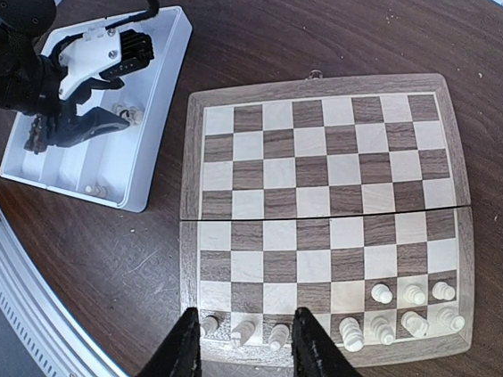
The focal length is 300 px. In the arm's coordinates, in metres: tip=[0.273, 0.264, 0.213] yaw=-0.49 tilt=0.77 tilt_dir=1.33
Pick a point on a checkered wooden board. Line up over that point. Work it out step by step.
Checkered wooden board: at (323, 193)
Where the gripper would land: (293, 282)
Error right in the picture ≈ 0.032 m
Error up in the picture ≈ 0.080 m
Picture right, in the arm's axes = (cos(yaw), sin(yaw)) = (cos(-0.49), sin(-0.49)) = (0.882, -0.471)
Picture up, in the arm's axes = (-sin(yaw), cos(yaw)) = (0.471, 0.882)
Move = error right × picture right + error up × picture up = 0.032 × (0.882, -0.471) + 0.080 × (0.471, 0.882) = (0.066, 0.055) m
Target = tip + move = (0.273, 0.264) + (0.066, 0.055) = (0.339, 0.319) m
Distance to move = √(0.066² + 0.055²) = 0.086 m
Lined up already (within 0.02 m)? 0.086 ≥ 0.02, so no
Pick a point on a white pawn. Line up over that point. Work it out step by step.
White pawn: at (442, 291)
Where the gripper would land: (293, 282)
Error right in the picture ≈ 0.134 m
Error up in the picture ≈ -0.022 m
Picture right, in the arm's axes = (cos(yaw), sin(yaw)) = (cos(-0.49), sin(-0.49)) = (0.882, -0.471)
Picture up, in the arm's axes = (-sin(yaw), cos(yaw)) = (0.471, 0.882)
Move = error right × picture right + error up × picture up = 0.134 × (0.882, -0.471) + (-0.022) × (0.471, 0.882) = (0.108, -0.083) m
Target = tip + move = (0.273, 0.264) + (0.108, -0.083) = (0.381, 0.181) m
Distance to move = √(0.108² + (-0.083)²) = 0.136 m
Lined up already (within 0.02 m)? 0.136 ≥ 0.02, so no
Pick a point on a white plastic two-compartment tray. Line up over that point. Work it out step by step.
White plastic two-compartment tray: at (117, 162)
Where the gripper would land: (293, 282)
Error right in the picture ≈ -0.210 m
Error up in the picture ≈ 0.139 m
Picture right, in the arm's axes = (cos(yaw), sin(yaw)) = (cos(-0.49), sin(-0.49)) = (0.882, -0.471)
Picture up, in the arm's axes = (-sin(yaw), cos(yaw)) = (0.471, 0.882)
Move = error right × picture right + error up × picture up = -0.210 × (0.882, -0.471) + 0.139 × (0.471, 0.882) = (-0.120, 0.222) m
Target = tip + move = (0.273, 0.264) + (-0.120, 0.222) = (0.153, 0.486) m
Distance to move = √((-0.120)² + 0.222²) = 0.252 m
Lined up already (within 0.02 m)? 0.252 ≥ 0.02, so no
